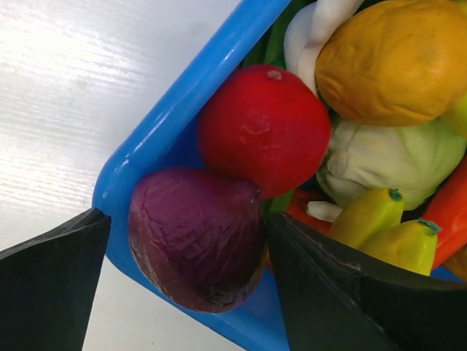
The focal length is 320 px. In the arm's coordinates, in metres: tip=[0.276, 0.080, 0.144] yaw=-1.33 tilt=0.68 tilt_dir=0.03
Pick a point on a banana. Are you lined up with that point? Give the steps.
Banana: pixel (370, 215)
Going straight down, the gripper lands at: (185, 212)
Error right in the image ≈ 0.110 m
Error up in the image ≈ -0.012 m
Image right, in the arm's axes = (cos(yaw), sin(yaw)) = (cos(-1.33), sin(-1.33)) = (0.238, -0.971)
Image up, in the arm's axes = (-sin(yaw), cos(yaw)) = (0.971, 0.238)
Move = error right × image right + error up × image up = 0.110 × (0.238, -0.971) + (-0.012) × (0.971, 0.238) = (0.015, -0.110) m
New position = tip + move = (0.276, 0.080) + (0.015, -0.110) = (0.291, -0.030) m
Distance to move = √(0.015² + (-0.110)²) = 0.111 m
Lined up (within 0.02 m)? 0.111 ≥ 0.02, so no
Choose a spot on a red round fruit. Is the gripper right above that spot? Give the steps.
Red round fruit: pixel (263, 118)
Going straight down, the gripper lands at: (185, 212)
Error right in the image ≈ 0.038 m
Error up in the image ≈ 0.043 m
Image right, in the arm's axes = (cos(yaw), sin(yaw)) = (cos(-1.33), sin(-1.33)) = (0.238, -0.971)
Image up, in the arm's axes = (-sin(yaw), cos(yaw)) = (0.971, 0.238)
Move = error right × image right + error up × image up = 0.038 × (0.238, -0.971) + 0.043 × (0.971, 0.238) = (0.051, -0.027) m
New position = tip + move = (0.276, 0.080) + (0.051, -0.027) = (0.327, 0.053) m
Distance to move = √(0.051² + (-0.027)²) = 0.058 m
Lined up (within 0.02 m)? 0.058 ≥ 0.02, so no
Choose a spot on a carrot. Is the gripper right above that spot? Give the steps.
Carrot: pixel (465, 208)
Going straight down, the gripper lands at: (185, 212)
Error right in the image ≈ 0.178 m
Error up in the image ≈ -0.011 m
Image right, in the arm's axes = (cos(yaw), sin(yaw)) = (cos(-1.33), sin(-1.33)) = (0.238, -0.971)
Image up, in the arm's axes = (-sin(yaw), cos(yaw)) = (0.971, 0.238)
Move = error right × image right + error up × image up = 0.178 × (0.238, -0.971) + (-0.011) × (0.971, 0.238) = (0.032, -0.175) m
New position = tip + move = (0.276, 0.080) + (0.032, -0.175) = (0.308, -0.095) m
Distance to move = √(0.032² + (-0.175)²) = 0.178 m
Lined up (within 0.02 m)? 0.178 ≥ 0.02, so no
